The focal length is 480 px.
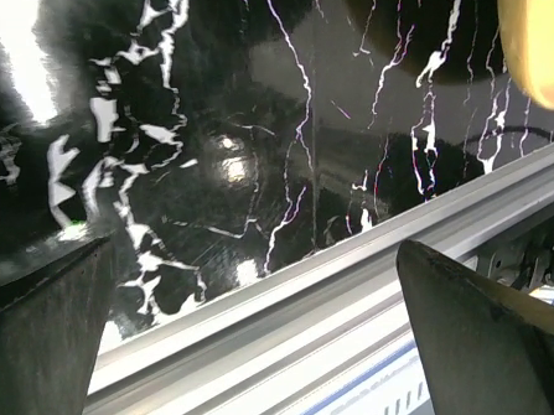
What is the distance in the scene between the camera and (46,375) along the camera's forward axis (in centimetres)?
10.2

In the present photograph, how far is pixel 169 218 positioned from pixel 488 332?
0.119 m

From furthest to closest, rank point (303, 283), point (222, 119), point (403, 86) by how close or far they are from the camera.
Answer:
point (303, 283) > point (403, 86) > point (222, 119)

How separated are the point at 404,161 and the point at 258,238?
0.301ft

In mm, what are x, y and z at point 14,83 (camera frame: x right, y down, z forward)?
(-74, -35, 132)

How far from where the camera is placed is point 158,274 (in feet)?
0.608

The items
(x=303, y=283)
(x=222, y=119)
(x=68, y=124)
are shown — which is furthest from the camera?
(x=303, y=283)

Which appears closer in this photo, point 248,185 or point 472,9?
point 248,185

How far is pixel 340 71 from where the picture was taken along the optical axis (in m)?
0.201

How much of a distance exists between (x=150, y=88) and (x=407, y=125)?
0.135 meters

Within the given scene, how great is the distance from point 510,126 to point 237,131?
0.197 metres

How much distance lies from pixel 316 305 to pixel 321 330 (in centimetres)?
1.3

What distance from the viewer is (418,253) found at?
13.3cm

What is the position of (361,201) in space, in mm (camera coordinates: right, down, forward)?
(41, -3, 240)

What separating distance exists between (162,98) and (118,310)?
0.081m

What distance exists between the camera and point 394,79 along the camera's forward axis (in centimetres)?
22.2

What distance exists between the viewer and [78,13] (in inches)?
5.32

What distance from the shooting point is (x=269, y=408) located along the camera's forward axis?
0.257 meters

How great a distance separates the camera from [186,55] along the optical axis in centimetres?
15.9

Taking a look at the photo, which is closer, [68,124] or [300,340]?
[68,124]

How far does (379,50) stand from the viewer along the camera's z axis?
0.210 metres

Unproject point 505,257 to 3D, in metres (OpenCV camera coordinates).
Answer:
(0.156, 0.034, 0.335)

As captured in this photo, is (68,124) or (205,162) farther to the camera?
(205,162)
